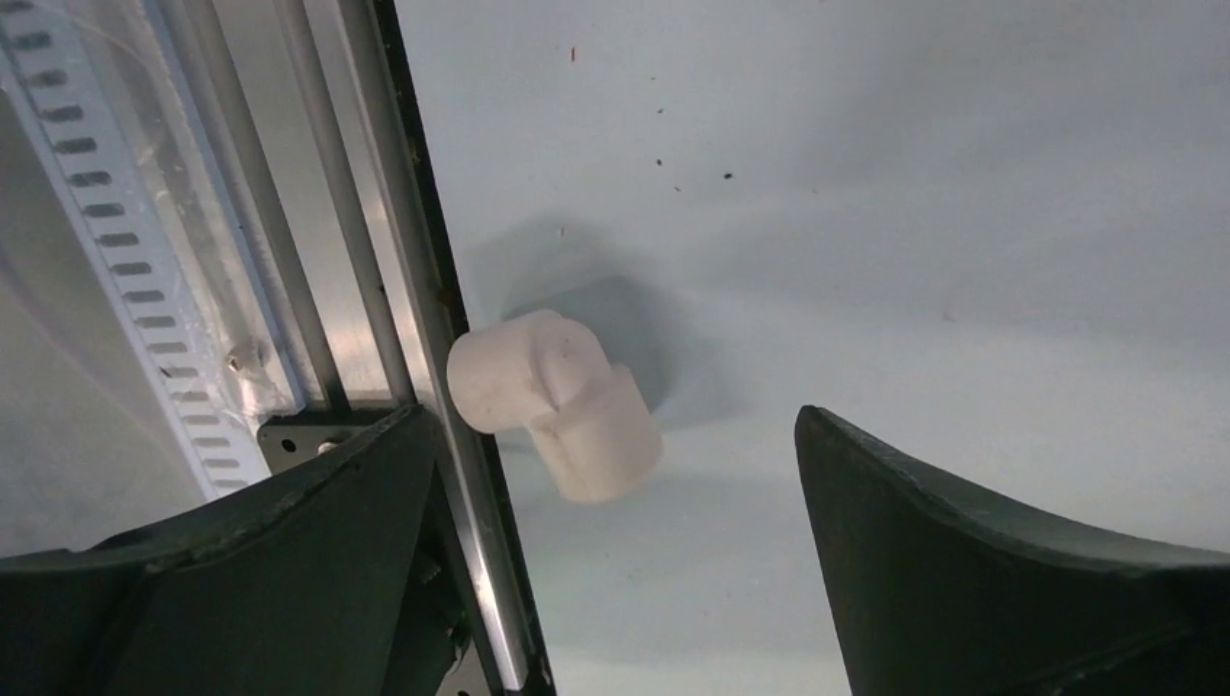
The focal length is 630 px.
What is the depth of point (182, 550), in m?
0.070
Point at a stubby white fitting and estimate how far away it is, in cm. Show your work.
Pixel: (535, 380)
Edges: (472, 333), (652, 470)
Size in the image = √((652 - 472)² + (470 - 333)²) = 226 px
Real size ≈ 7.2 cm
Distance = focal length · real size / size in the image = 630 · 7.2 / 226 = 20.1 cm
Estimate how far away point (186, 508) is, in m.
0.287
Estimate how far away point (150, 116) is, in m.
0.204
